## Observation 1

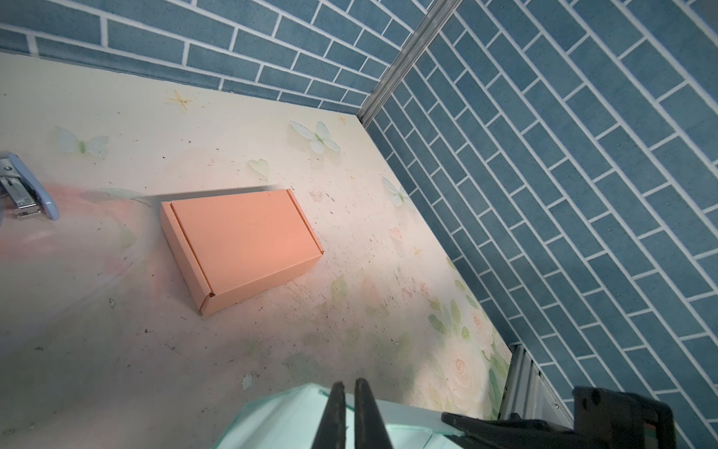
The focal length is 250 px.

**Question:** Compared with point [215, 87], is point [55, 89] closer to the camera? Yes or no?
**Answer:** Yes

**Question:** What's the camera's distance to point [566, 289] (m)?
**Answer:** About 0.582 m

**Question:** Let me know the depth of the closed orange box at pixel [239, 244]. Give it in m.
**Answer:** About 0.268 m

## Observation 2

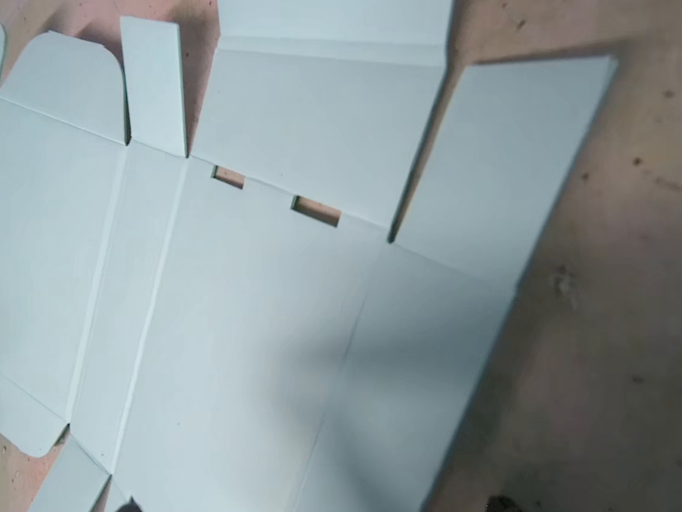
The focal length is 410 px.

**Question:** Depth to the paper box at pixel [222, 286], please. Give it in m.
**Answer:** About 0.148 m

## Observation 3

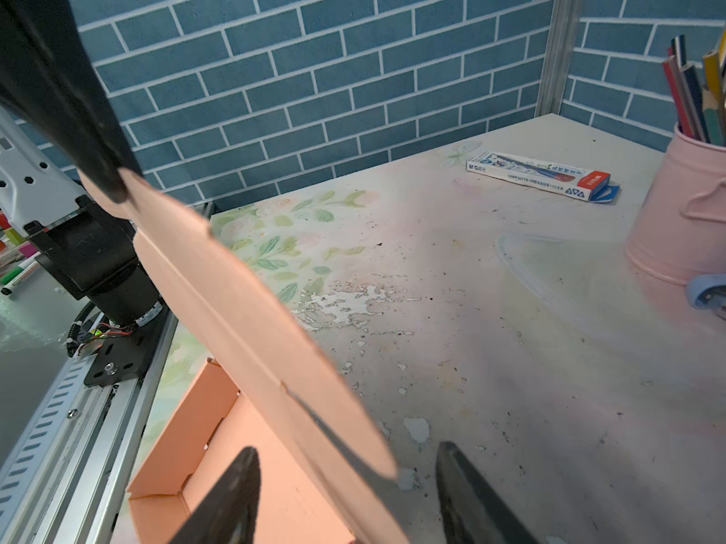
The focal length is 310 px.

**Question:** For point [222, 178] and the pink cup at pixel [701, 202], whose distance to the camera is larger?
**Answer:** Point [222, 178]

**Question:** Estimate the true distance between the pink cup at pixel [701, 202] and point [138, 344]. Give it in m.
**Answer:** About 0.564 m

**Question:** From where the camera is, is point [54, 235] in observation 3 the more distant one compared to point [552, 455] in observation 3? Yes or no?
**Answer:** Yes

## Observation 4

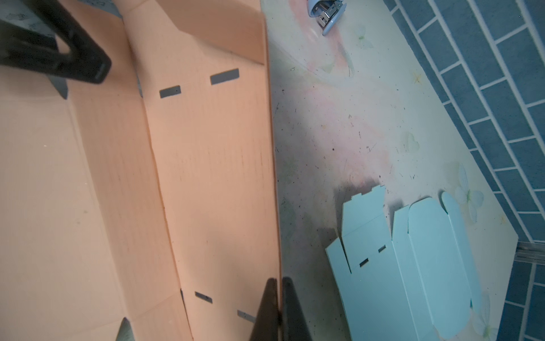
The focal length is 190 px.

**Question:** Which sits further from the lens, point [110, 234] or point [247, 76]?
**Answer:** Point [110, 234]

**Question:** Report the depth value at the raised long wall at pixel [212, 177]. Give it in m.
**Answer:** About 0.122 m

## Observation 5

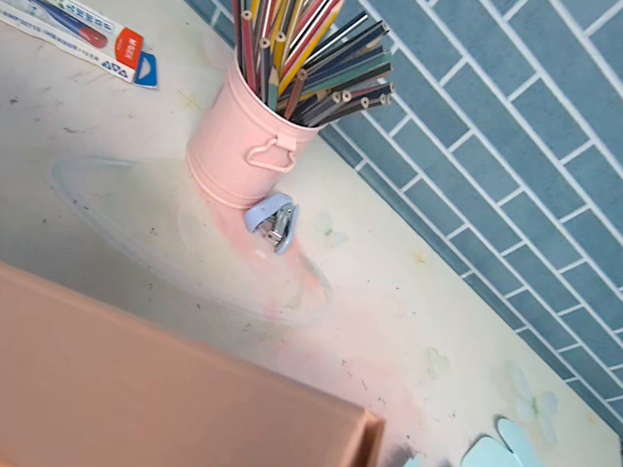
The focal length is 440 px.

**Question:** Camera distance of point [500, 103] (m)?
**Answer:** About 0.528 m

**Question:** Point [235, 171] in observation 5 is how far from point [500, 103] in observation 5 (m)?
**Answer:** About 0.312 m

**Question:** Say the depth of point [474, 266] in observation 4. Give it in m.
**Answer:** About 0.372 m

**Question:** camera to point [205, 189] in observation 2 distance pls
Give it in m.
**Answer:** About 0.156 m

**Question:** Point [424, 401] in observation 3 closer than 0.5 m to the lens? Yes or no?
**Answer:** Yes

